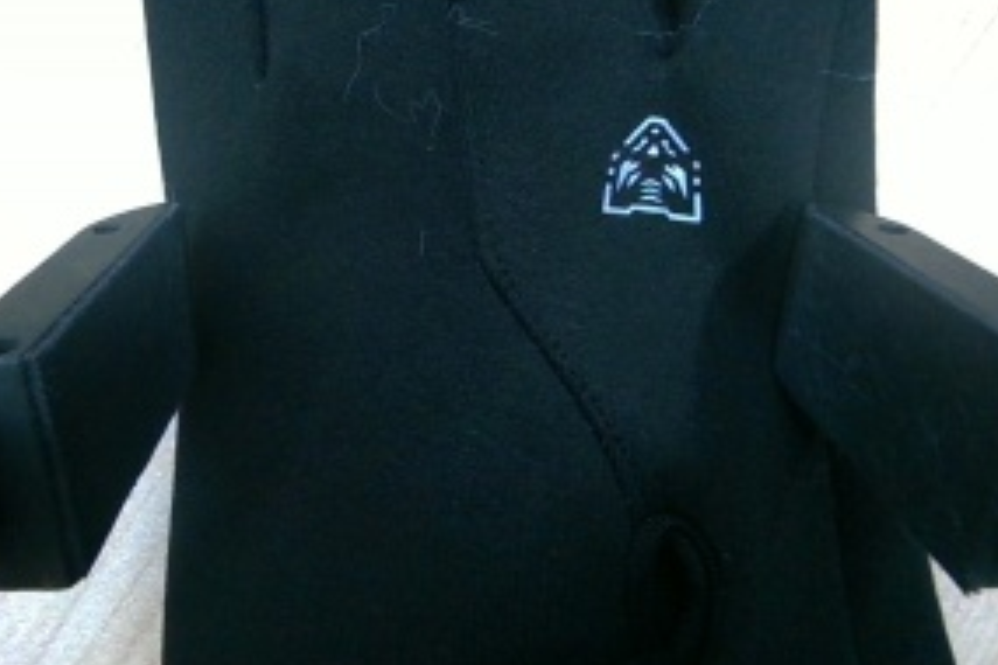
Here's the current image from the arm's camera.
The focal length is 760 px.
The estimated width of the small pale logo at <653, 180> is 1.2 centimetres.
